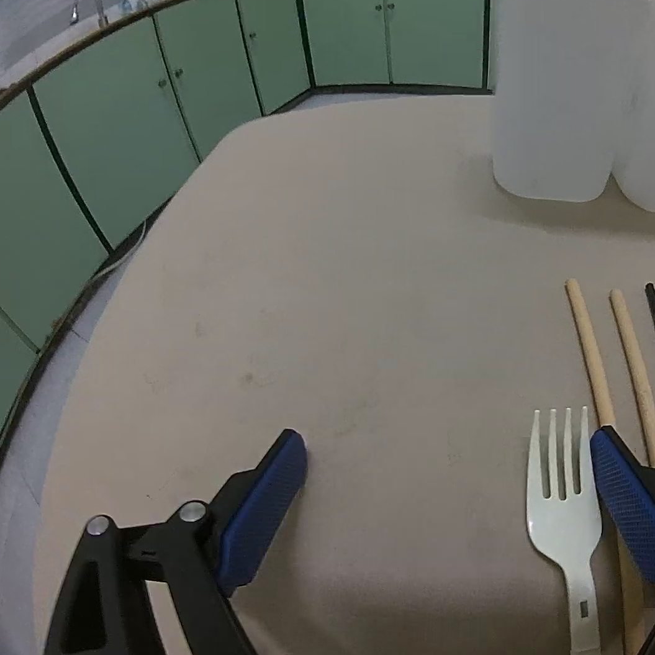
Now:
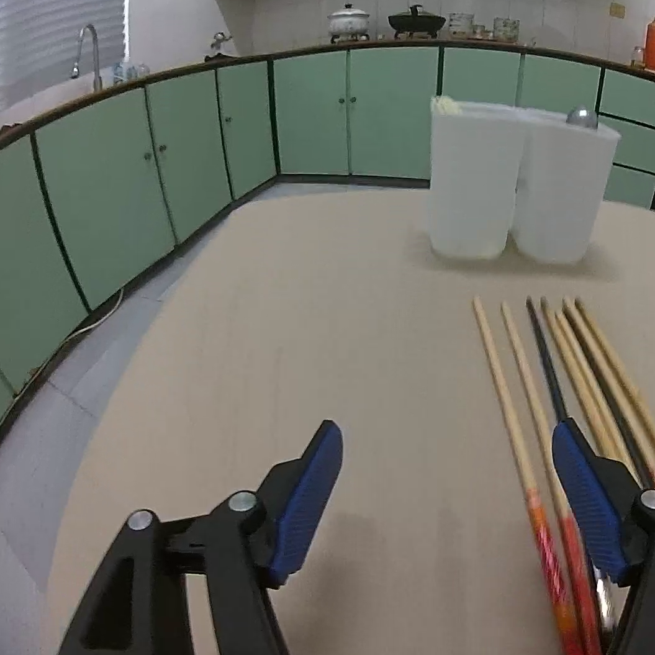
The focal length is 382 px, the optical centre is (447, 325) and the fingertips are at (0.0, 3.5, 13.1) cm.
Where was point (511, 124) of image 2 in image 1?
out of view
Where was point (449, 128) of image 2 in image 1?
out of view
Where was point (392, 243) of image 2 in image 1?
[441, 170]
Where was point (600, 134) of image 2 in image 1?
out of view
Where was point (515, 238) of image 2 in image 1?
[618, 177]
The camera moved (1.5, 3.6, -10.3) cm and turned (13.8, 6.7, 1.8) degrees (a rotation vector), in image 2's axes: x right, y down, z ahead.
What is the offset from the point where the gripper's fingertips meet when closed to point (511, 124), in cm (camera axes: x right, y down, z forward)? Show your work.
In image 1: out of view, so can't triangulate
Depth by eye ≈ 24.2 cm
Right of the camera ≈ 4.6 cm
Down from the camera ≈ -14.3 cm
From the fingertips = (right, down, depth) - fingertips = (4.6, -14.3, 24.2) - (0.0, 3.5, 13.1) = (4.6, -17.8, 11.1) cm
Between the fingers? no
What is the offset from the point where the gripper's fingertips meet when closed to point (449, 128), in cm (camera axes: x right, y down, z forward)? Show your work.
In image 1: out of view, so can't triangulate
Depth by eye ≈ 24.6 cm
Right of the camera ≈ 0.1 cm
Down from the camera ≈ -14.0 cm
From the fingertips = (right, down, depth) - fingertips = (0.1, -14.0, 24.6) - (0.0, 3.5, 13.1) = (0.1, -17.5, 11.5) cm
Between the fingers? no
